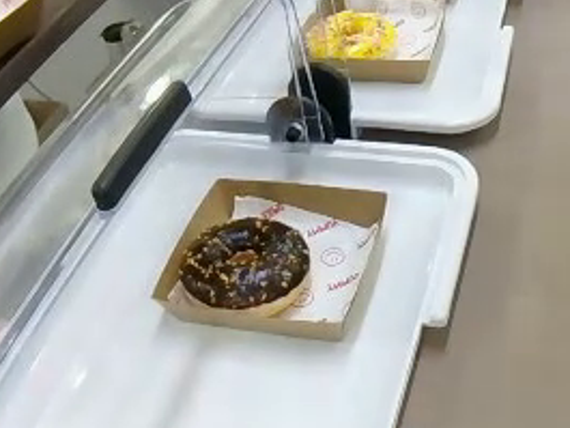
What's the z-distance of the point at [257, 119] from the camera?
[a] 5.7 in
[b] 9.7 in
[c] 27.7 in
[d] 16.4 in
[c] 27.7 in
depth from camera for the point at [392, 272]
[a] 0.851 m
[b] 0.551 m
[b] 0.551 m
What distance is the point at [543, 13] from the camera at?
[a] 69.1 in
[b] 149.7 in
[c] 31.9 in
[c] 31.9 in
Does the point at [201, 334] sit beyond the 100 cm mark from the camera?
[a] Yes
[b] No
[b] No
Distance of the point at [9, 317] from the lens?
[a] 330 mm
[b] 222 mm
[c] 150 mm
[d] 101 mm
[a] 330 mm
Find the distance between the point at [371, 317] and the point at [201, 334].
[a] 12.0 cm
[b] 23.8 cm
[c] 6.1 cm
[a] 12.0 cm
